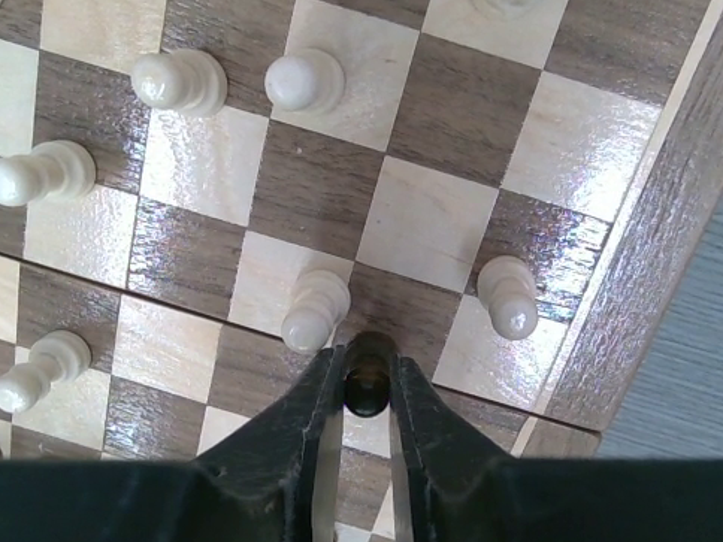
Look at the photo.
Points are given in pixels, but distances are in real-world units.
<question>Judging from the image, how far is point 184,124 from point 690,426?</question>
<answer>18.3 centimetres</answer>
<question>Where along the depth axis is point 205,411, counting from the camera?</question>
<answer>17.8 centimetres</answer>
<question>Need depth of point 499,141 from the camera.</question>
<answer>14.6 centimetres</answer>
<question>Work out how far point 229,145 is from point 27,336.</question>
<answer>8.8 centimetres</answer>
